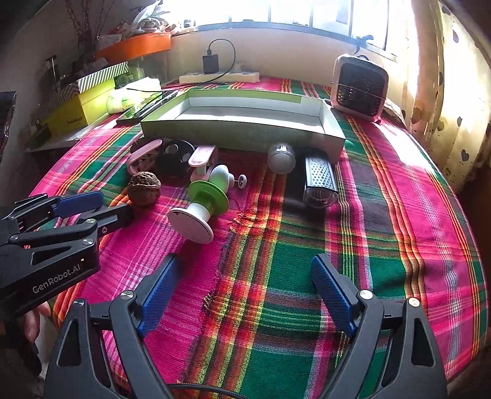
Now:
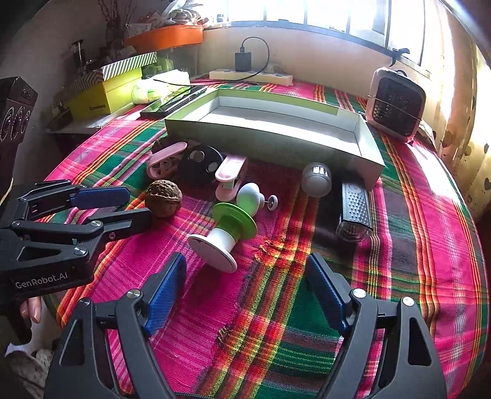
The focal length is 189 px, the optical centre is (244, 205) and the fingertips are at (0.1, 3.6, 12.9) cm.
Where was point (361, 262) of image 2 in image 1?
[333, 225]
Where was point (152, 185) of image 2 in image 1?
[133, 177]
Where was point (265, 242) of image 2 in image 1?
[238, 215]
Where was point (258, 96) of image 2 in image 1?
[226, 94]
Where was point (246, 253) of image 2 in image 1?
[222, 226]
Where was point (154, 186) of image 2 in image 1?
[135, 177]
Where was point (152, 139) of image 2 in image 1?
[130, 143]
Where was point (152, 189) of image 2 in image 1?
[133, 180]
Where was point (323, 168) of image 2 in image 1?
[286, 146]
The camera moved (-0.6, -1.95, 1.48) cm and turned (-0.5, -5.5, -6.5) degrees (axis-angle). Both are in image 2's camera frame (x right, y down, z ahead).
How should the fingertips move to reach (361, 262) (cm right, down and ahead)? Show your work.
In image 1: (333, 225)
Lens distortion: too large to triangulate
Estimated depth ≈ 12.0 cm
Right of the camera ≈ 9.1 cm
Down from the camera ≈ 4.4 cm
From the fingertips = (right, down, depth) − fingertips = (9.1, 4.4, 12.0) − (0.1, 3.6, 12.9) = (9.0, 0.8, -0.9) cm
Would the fingertips close on that exact spot? no
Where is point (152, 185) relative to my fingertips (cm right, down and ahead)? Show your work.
In image 1: (133, 177)
Lens distortion: too large to triangulate
Estimated depth ≈ 13.6 cm
Right of the camera ≈ -7.2 cm
Down from the camera ≈ -1.6 cm
From the fingertips = (right, down, depth) − fingertips = (-7.2, -1.6, 13.6) − (0.1, 3.6, 12.9) = (-7.3, -5.2, 0.7) cm
Would the fingertips close on that exact spot? no
